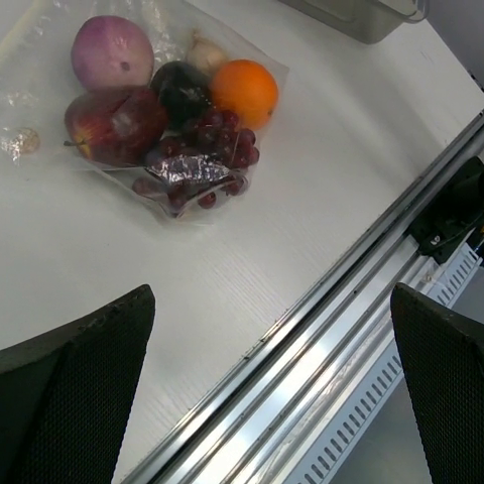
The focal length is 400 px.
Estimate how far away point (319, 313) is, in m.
0.446
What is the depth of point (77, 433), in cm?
9.2
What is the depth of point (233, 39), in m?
0.496
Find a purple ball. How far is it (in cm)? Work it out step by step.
Position in the image: (112, 52)
Edge pixels: (70, 55), (152, 47)
Size in the image = sqrt((152 - 70)^2 + (55 - 47)^2) = 82 px
Actual size: about 7.6 cm
Distance from the camera = focal length * actual size / size in the image = 400 * 7.6 / 82 = 37.1 cm
